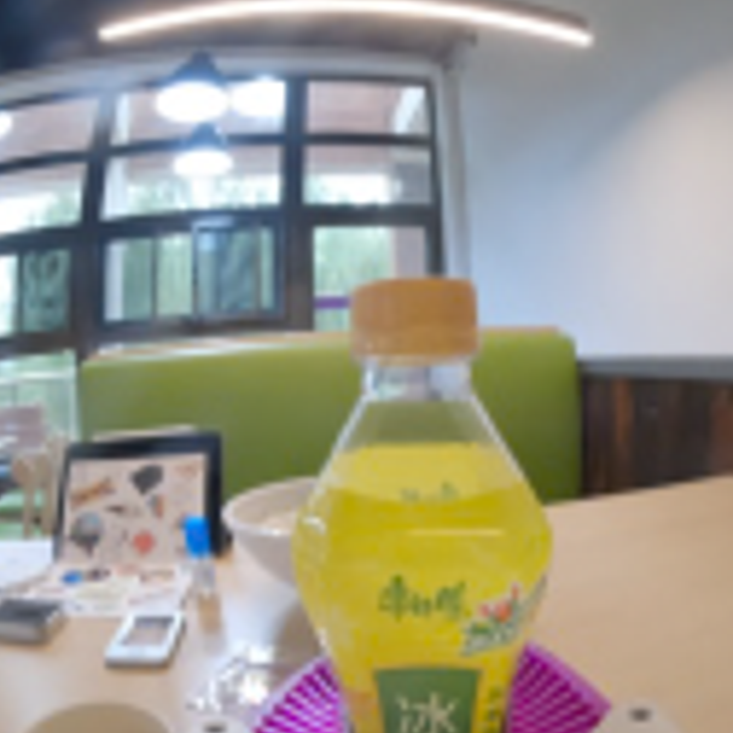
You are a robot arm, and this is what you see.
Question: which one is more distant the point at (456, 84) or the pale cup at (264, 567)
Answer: The farther one is the point at (456, 84).

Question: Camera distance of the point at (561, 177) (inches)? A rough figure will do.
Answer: Depth: 73 in.

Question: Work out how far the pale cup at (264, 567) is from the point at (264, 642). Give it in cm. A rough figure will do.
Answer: About 7 cm.

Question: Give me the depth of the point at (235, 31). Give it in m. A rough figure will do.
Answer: Depth: 2.67 m.

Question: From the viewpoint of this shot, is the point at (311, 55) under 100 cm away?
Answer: no

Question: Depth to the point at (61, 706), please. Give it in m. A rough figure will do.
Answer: The point at (61, 706) sits about 0.25 m away.

